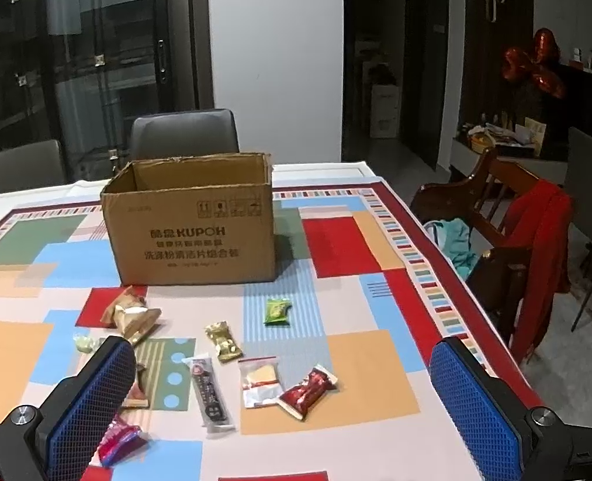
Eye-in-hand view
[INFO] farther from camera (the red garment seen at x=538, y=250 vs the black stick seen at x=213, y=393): the red garment
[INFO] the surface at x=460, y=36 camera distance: 85.6 inches
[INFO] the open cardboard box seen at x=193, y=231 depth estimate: 18.2 inches
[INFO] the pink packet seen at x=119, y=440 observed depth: 10.7 inches
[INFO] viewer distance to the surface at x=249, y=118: 62.5 inches
